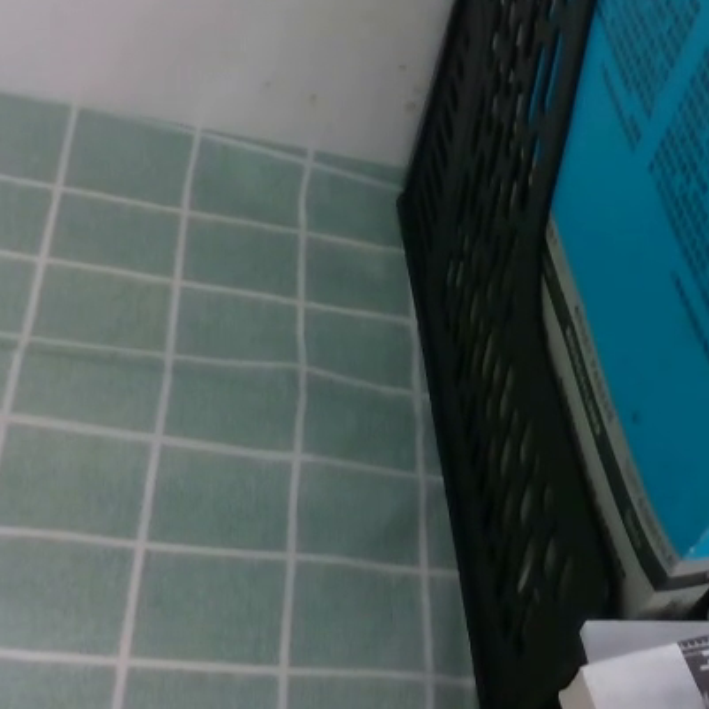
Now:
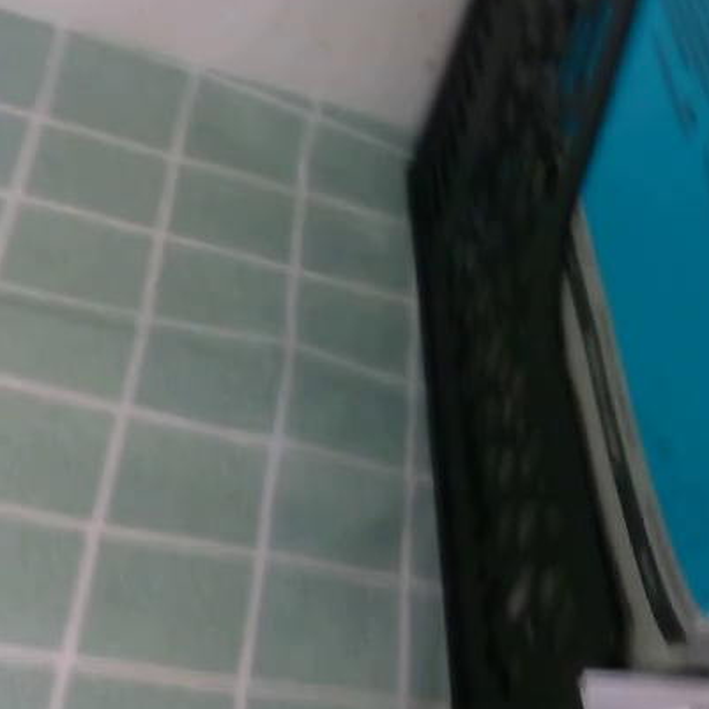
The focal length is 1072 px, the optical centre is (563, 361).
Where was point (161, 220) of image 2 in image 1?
[177, 269]
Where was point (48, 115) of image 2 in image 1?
[66, 185]
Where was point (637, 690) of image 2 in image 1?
[630, 629]
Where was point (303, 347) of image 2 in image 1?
[314, 371]
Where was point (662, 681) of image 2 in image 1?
[653, 623]
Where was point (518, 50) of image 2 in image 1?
[487, 87]
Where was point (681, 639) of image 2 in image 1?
[665, 583]
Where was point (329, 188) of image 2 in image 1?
[327, 226]
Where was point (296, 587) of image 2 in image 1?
[325, 585]
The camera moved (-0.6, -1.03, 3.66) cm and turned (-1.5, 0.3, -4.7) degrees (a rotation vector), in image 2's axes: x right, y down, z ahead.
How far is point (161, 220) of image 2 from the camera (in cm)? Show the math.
In image 1: (177, 269)
Lens distortion: small
Corrected for the turn = (177, 269) rotated by (1.5, -0.3, 4.7) degrees = (180, 209)
Disparity in x = 180 − 161 = 19 px
Pixels from centre = 180 − 563 = -383 px
Depth = (focal length × move right − pixels from centre × move ahead) ÷ disparity = (1072 × (-0.6) − (-383) × 3.66) ÷ 19 = (-643.2 − (-1401.78)) ÷ 19 = 758.58 ÷ 19 = 39.9 cm
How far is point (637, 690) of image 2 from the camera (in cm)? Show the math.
In image 1: (630, 629)
Lens distortion: small
Corrected for the turn = (630, 629) rotated by (1.5, -0.3, 4.7) degrees = (603, 604)
Disparity in y = 604 − 690 = -86 px
Pixels from centre = 604 − 361 = 243 px
Depth = (focal length × move down − pixels from centre × move ahead) ÷ disparity = (1072 × (-1.03) − 243 × 3.66) ÷ (-86) = (-1104.16 − 889.38) ÷ (-86) = -1993.54 ÷ (-86) = 23.2 cm
